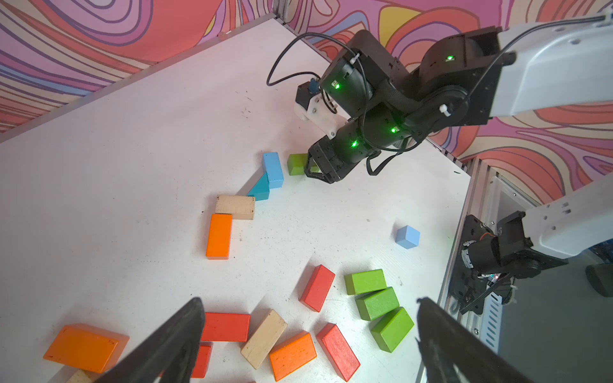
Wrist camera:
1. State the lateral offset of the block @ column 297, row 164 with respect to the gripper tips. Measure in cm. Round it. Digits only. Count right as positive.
-2
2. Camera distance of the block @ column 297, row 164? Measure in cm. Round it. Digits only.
41
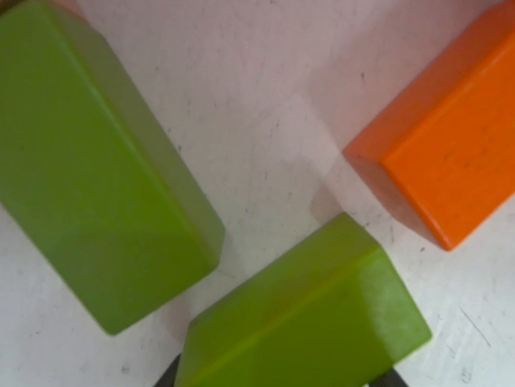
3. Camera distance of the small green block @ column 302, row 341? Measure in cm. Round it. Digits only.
8
